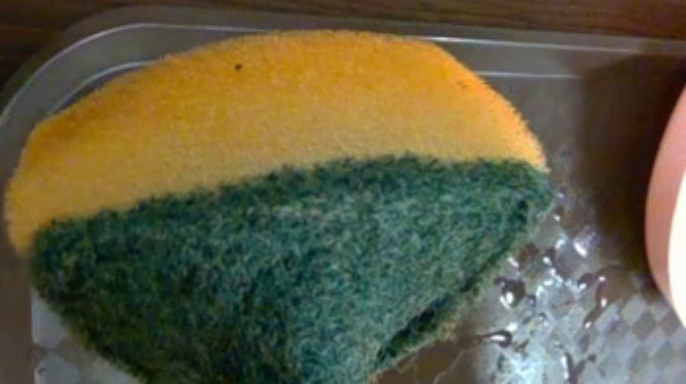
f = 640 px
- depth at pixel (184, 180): 6.4 cm
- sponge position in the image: (288, 207)
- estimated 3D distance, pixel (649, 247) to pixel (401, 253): 23.0 cm
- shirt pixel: not in view
